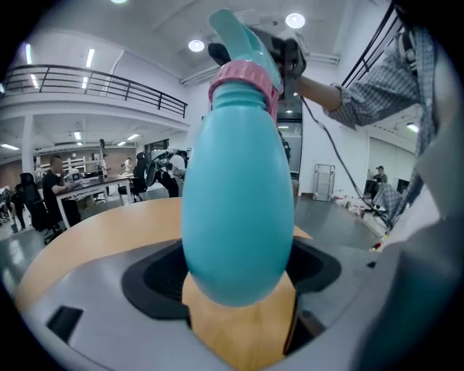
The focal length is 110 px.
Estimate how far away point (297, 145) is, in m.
3.514
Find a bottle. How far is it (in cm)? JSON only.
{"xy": [237, 200], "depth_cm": 6.0}
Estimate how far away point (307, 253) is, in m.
0.061
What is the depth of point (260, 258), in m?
0.062
